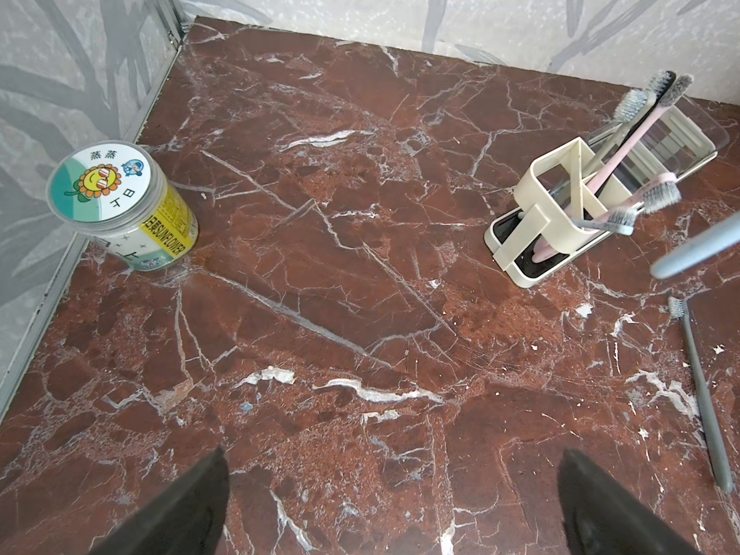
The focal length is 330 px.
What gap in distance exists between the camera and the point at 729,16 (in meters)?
0.427

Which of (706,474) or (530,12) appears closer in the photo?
(706,474)

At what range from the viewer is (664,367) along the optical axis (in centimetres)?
33.7

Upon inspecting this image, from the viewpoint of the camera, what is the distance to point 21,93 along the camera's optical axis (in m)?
0.354

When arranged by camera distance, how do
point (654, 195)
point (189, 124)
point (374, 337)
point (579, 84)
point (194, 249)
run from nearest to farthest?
point (654, 195) → point (374, 337) → point (194, 249) → point (189, 124) → point (579, 84)

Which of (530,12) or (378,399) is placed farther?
(530,12)

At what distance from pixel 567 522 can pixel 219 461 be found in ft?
0.321

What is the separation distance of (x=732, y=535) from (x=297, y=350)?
1.439ft

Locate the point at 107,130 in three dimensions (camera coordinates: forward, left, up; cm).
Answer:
(45.4, 33.9, 17.9)

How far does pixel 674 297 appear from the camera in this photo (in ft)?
1.190

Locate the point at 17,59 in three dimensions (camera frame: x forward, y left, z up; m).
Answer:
(0.347, 0.341, 0.199)

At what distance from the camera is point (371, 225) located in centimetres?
38.9

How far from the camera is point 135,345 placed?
1.079 ft

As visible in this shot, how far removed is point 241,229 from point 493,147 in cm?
33.8

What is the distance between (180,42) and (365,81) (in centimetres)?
27.8

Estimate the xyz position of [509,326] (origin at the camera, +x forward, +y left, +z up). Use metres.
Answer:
(0.348, -0.152, -0.050)

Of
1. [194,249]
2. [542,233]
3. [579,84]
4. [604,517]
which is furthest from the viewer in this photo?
[579,84]

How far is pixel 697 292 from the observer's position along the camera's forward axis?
1.222ft

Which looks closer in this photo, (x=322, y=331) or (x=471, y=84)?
(x=322, y=331)

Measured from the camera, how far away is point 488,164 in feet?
1.414

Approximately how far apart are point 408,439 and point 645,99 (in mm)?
309

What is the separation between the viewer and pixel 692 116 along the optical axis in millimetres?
486

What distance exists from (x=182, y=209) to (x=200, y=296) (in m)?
0.084
